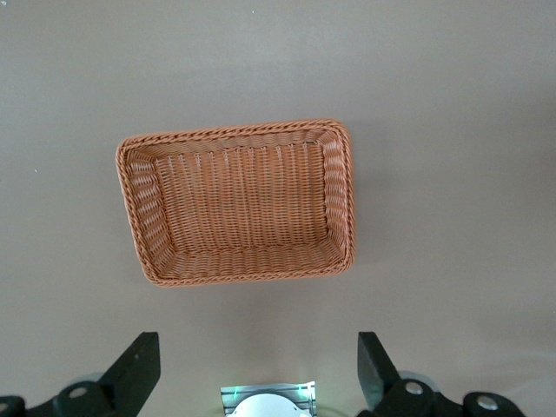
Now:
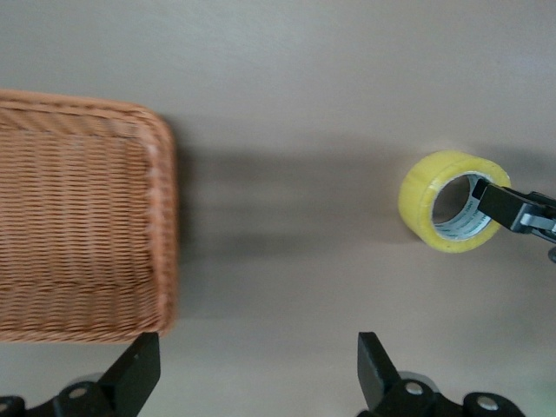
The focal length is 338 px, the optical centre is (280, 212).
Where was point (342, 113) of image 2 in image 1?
[449, 101]
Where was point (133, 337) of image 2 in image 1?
[328, 271]
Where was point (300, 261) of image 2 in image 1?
[429, 212]
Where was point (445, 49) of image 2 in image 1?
[520, 41]
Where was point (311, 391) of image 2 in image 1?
[448, 317]
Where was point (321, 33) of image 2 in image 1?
[428, 51]
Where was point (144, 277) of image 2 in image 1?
[323, 235]
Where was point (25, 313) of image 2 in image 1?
[258, 263]
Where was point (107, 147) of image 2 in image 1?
[297, 150]
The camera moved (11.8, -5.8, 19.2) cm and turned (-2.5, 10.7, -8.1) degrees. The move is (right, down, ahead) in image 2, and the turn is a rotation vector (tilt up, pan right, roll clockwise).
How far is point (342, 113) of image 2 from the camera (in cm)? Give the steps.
Same point in image 1: (449, 101)
Lens distortion: small
Corrected for the turn = (449, 101) rotated by (2.5, -10.7, 8.1) degrees = (392, 113)
Parallax in x = 392 − 342 = 50 px
Pixels from centre = 392 − 280 = 112 px
Depth = (focal length × move right − pixels from centre × move ahead) / parallax = (338 × 11.8 − 112 × 19.2) / 50 = (3988.4 − 2150.4) / 50 = 1838 / 50 = 36.8 cm
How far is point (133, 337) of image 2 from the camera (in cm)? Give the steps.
Same point in image 1: (328, 271)
Lens distortion: small
Corrected for the turn = (328, 271) rotated by (2.5, -10.7, 8.1) degrees = (257, 257)
Parallax in x = 257 − 133 = 124 px
Pixels from centre = 257 − 280 = -23 px
Depth = (focal length × move right − pixels from centre × move ahead) / parallax = (338 × 11.8 − (-23) × 19.2) / 124 = (3988.4 − (-441.6)) / 124 = 4430 / 124 = 35.7 cm
